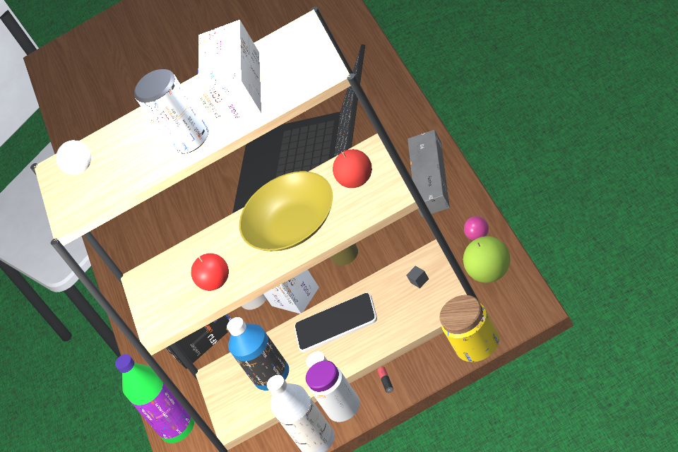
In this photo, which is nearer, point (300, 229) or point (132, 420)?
point (300, 229)

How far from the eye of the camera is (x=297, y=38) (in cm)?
253.3

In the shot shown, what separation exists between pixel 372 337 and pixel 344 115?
0.515 m

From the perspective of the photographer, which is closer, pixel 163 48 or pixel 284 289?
pixel 284 289

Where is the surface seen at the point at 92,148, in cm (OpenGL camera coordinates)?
(-38.4, 12.0, -256.0)

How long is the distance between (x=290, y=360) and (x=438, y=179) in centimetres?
43.6

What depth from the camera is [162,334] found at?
264.9 centimetres

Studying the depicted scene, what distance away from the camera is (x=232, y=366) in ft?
9.666

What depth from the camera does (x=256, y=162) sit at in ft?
10.793

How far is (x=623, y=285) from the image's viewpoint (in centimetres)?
366.3

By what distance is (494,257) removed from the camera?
9.188 ft

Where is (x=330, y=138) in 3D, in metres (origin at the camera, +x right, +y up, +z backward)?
(-0.017, 0.172, -3.245)

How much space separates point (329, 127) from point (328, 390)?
0.723 m

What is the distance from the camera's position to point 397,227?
3.030 meters

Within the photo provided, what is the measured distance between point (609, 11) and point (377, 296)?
1.640m

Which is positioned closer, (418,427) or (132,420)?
(418,427)

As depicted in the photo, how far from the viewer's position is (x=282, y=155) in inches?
128.79
